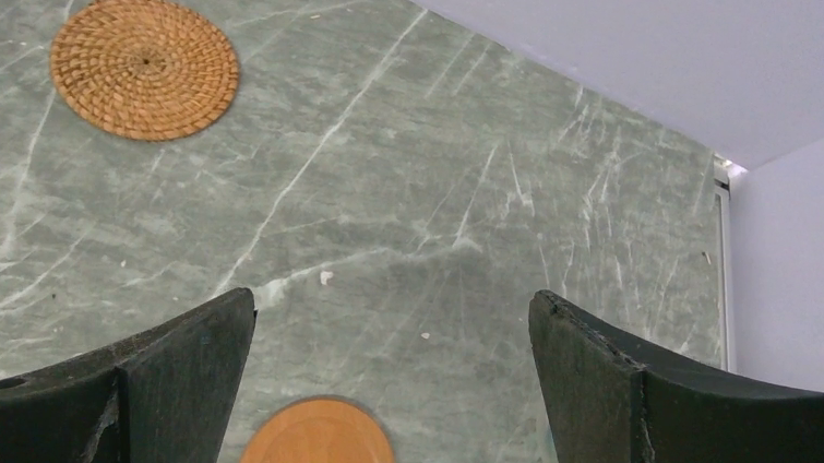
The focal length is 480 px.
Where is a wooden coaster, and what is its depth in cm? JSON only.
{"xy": [318, 455], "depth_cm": 26.8}
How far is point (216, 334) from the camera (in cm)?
12.1
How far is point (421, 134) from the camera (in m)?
0.363
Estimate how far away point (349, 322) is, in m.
0.300
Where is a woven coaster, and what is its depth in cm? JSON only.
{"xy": [144, 70], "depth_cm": 30.0}
